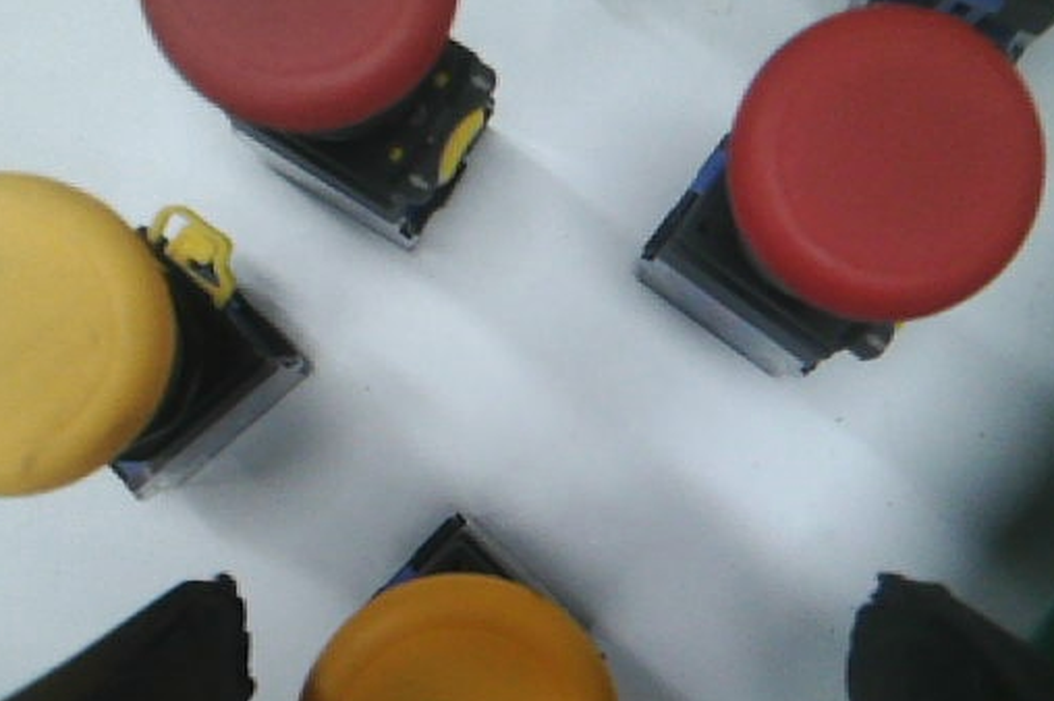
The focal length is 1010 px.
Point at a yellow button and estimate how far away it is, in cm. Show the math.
Pixel: (34, 337)
Edges: (32, 177), (32, 492)
Span in pixels = 492 - 177 = 315 px
True span ≈ 3.7 cm
Depth = focal length · true span / span in pixels = 1010 · 3.7 / 315 = 11.9 cm
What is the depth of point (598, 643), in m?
0.19
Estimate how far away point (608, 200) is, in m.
0.20
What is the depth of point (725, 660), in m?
0.19
